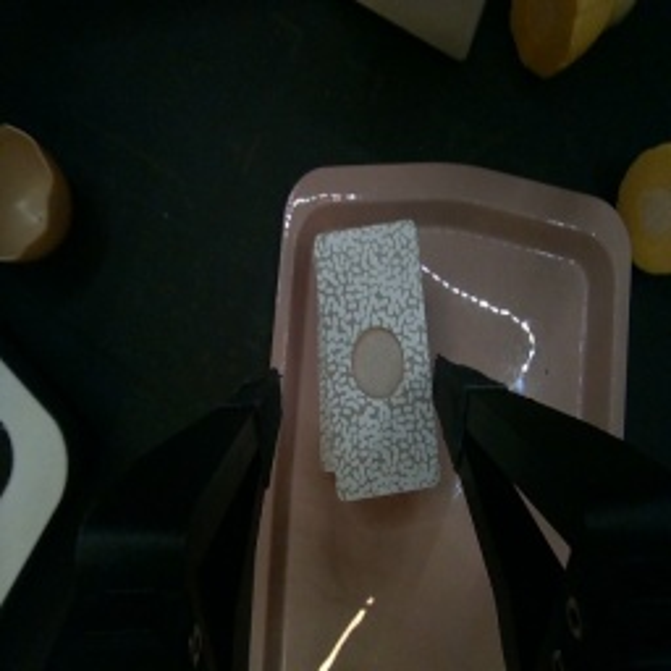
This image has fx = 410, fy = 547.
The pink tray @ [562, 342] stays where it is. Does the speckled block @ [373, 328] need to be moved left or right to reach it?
right
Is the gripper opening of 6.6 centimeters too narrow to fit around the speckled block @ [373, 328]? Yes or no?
No.
